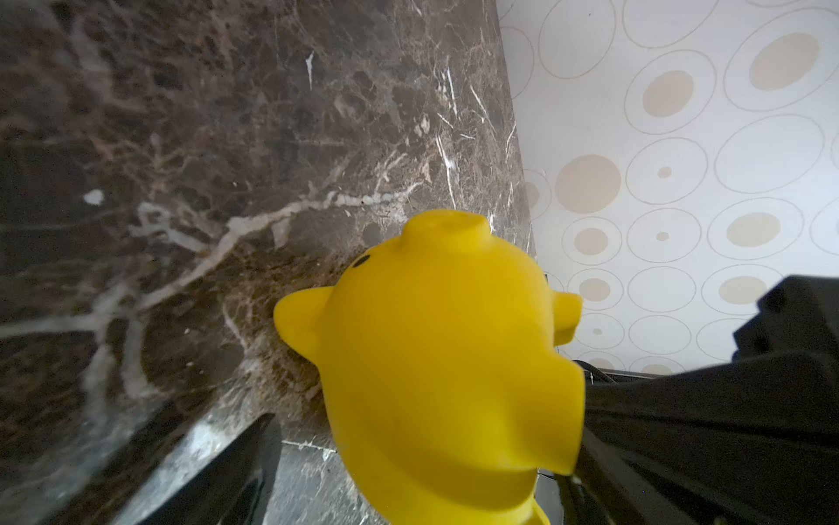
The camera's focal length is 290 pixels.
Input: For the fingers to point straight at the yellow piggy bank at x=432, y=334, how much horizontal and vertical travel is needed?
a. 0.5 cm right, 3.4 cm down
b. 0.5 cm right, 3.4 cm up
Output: b.
